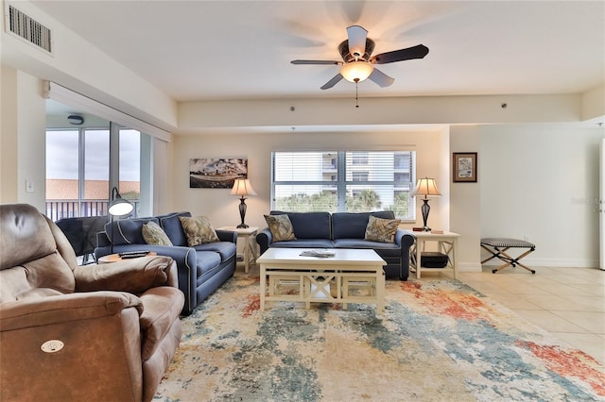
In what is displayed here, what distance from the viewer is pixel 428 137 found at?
4500mm

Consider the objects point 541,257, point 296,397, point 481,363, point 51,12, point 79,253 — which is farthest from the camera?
point 541,257

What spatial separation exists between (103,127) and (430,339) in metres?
4.27

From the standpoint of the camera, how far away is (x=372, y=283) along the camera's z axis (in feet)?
8.40

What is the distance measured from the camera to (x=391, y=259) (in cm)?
353

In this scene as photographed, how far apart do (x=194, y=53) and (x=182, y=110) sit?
1.69m

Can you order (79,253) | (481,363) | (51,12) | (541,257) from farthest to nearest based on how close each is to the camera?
(541,257) → (79,253) → (51,12) → (481,363)

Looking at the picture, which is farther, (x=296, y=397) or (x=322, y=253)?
(x=322, y=253)

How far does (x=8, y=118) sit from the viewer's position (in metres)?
2.21

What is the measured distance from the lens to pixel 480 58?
2.84m

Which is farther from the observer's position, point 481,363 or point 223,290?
point 223,290

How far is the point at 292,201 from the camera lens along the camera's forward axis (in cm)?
474

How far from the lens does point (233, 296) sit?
9.59 ft

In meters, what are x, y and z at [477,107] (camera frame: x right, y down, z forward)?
(2.52, -1.35, 3.91)

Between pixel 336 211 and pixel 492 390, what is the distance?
3.31 metres

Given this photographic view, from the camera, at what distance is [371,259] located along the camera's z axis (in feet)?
8.19

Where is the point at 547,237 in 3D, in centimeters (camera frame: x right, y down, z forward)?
(393, 58, 437)

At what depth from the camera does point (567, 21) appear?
221 cm

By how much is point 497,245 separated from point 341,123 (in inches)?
113

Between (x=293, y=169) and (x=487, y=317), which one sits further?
(x=293, y=169)

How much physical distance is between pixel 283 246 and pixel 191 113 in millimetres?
2525

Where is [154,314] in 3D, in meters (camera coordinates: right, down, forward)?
(-0.73, 0.56, 1.34)

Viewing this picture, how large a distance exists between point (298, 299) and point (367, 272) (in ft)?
2.47
